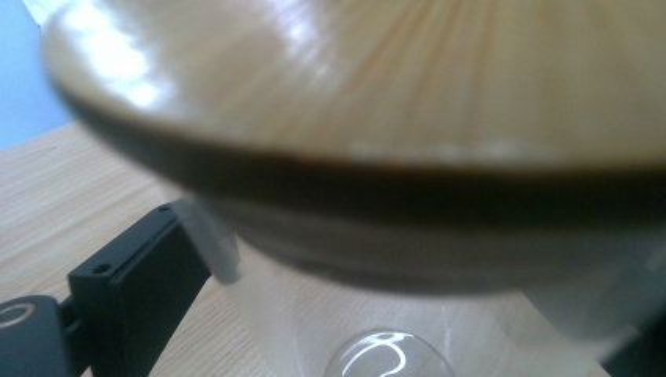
how far away is the spot at x=140, y=212 from the camera in this shot

The depth is 23.7 cm.

Please compute the straight-line distance between the spot at x=32, y=190 and the spot at x=112, y=228.

10.1 cm or so.

In this picture, how far from the camera is the spot at x=173, y=247?

7.3 cm or so.

how far away is the spot at x=27, y=145 from the camera in this shot

Close to 31.9 cm.

How far into the scene is the spot at x=101, y=178, counting from the camera?

Roughly 27.1 cm.

What's the range from the camera to the spot at x=181, y=237?

I'd estimate 7.6 cm.

Which has the larger depth value, the spot at x=112, y=228 or the spot at x=32, y=190?

The spot at x=32, y=190 is deeper.

Measure the straight-line distance from the spot at x=27, y=145 to the spot at x=181, y=237.

Looks like 35.5 cm.

